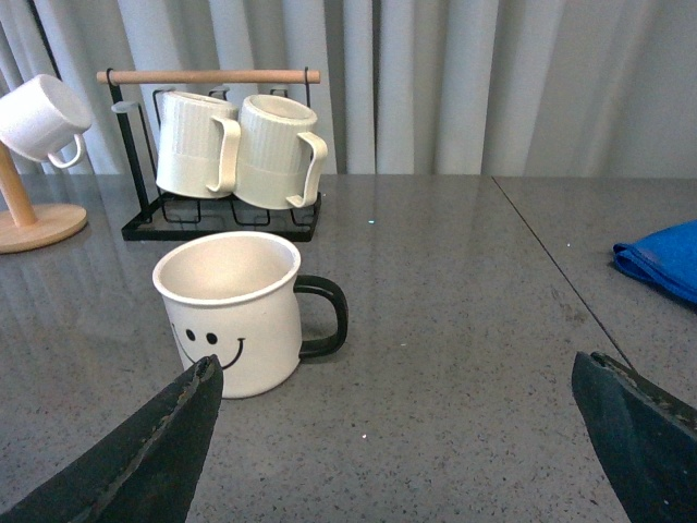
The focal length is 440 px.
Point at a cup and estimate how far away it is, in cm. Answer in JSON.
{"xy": [230, 307], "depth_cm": 25.4}
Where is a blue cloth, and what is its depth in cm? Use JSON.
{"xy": [664, 258], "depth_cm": 41.0}
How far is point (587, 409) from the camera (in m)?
0.094
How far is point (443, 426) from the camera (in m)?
0.277
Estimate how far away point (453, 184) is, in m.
0.664
